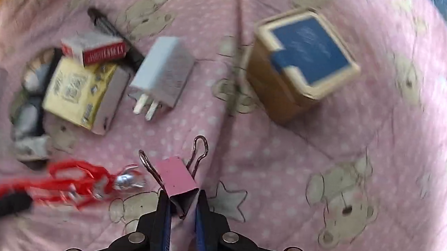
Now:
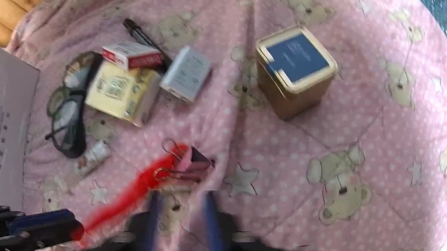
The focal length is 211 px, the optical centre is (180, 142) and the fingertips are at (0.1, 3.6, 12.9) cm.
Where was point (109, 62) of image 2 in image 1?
[67, 57]
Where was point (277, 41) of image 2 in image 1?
[280, 24]
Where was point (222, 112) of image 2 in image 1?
[205, 119]
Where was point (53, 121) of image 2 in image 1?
[14, 127]
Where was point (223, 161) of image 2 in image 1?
[204, 179]
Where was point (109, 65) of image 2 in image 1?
[67, 61]
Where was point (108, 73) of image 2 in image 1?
[66, 70]
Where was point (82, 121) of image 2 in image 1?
[43, 128]
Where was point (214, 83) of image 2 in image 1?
[194, 84]
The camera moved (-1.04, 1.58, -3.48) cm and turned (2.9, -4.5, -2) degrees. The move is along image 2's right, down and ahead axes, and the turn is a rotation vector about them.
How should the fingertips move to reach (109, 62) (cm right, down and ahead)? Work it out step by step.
Match in image 1: (67, 57)
Lens distortion: too large to triangulate
Estimated depth ≈ 21.1 cm
Right of the camera ≈ -7.8 cm
Down from the camera ≈ -8.9 cm
From the fingertips = (right, down, depth) − fingertips = (-7.8, -8.9, 21.1) − (0.1, 3.6, 12.9) = (-7.9, -12.5, 8.2) cm
Between the fingers? no
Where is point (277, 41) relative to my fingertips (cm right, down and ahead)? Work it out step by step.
Match in image 1: (280, 24)
Lens distortion: too large to triangulate
Estimated depth ≈ 12.5 cm
Right of the camera ≈ 6.8 cm
Down from the camera ≈ -7.2 cm
From the fingertips = (right, down, depth) − fingertips = (6.8, -7.2, 12.5) − (0.1, 3.6, 12.9) = (6.7, -10.8, -0.4) cm
Between the fingers? no
